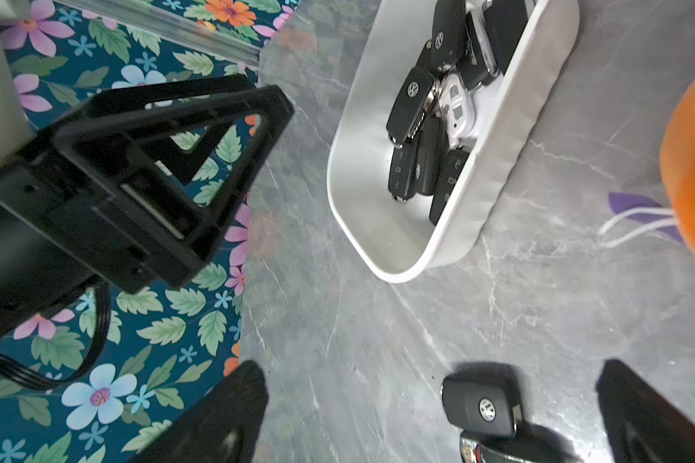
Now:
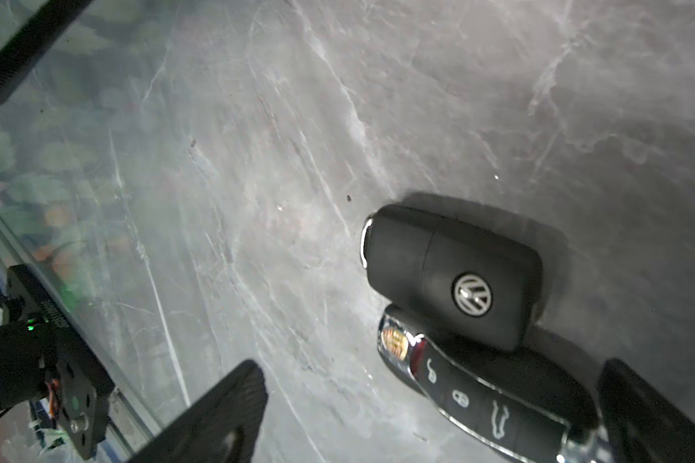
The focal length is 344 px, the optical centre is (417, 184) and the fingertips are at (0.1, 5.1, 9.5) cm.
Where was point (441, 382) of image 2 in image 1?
out of view
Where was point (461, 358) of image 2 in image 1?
[492, 447]
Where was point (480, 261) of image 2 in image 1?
[485, 390]
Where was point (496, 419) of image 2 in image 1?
out of view
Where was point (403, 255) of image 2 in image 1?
[457, 400]
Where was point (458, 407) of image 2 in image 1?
out of view
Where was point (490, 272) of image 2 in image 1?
[490, 394]
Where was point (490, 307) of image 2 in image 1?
[495, 413]
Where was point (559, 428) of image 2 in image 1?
out of view
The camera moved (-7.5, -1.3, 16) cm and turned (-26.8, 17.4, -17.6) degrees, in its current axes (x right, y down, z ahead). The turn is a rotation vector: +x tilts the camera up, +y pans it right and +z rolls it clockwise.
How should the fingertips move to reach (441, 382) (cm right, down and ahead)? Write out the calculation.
Match in image 1: out of view, so can't triangulate
Depth by eye: about 11.1 cm
Right of the camera: about 0.7 cm
Down from the camera: about 6.0 cm
From the fingertips = (right, down, depth) - fingertips = (0.7, 6.0, 11.1) - (0.1, 5.1, 9.5) = (0.6, 0.9, 1.6) cm
Between the fingers? maybe
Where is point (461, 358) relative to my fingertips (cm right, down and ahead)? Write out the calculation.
Match in image 1: (492, 447)
Lens distortion: small
Corrected for the turn = (492, 447) rotated by (26.8, -17.4, 17.6) degrees = (336, 244)
Disparity in x = 336 - 461 = -125 px
Pixels from centre = 336 - 417 = -81 px
Depth = (focal length * move right - pixels from centre * move ahead) / disparity = (344 * (-7.5) - (-81) * 16) / (-125) = (-2580 - (-1296)) / (-125) = -1284 / (-125) = 10.3 cm
Right of the camera: about 1.3 cm
Down from the camera: about 4.8 cm
From the fingertips = (right, down, depth) - fingertips = (1.3, 4.8, 10.3) - (0.1, 5.1, 9.5) = (1.2, -0.3, 0.8) cm
Between the fingers? maybe
